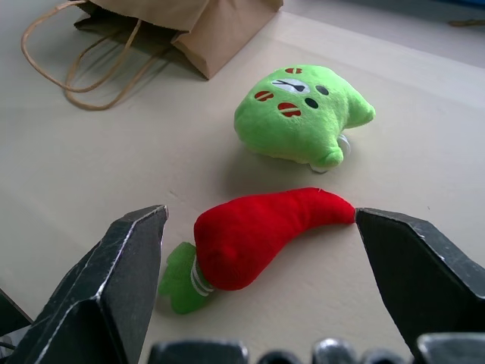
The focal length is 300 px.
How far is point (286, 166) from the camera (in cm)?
22.5
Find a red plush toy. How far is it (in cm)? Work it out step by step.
Location: (239, 235)
Opposite edges: (228, 202), (265, 266)
Span in pixels = sqrt((265 - 228)^2 + (266 - 202)^2) = 74 px
Actual span ≈ 4.4 cm
Depth = focal length * actual span / span in pixels = 300 * 4.4 / 74 = 17.8 cm
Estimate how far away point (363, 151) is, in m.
0.227
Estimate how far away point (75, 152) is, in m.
0.253
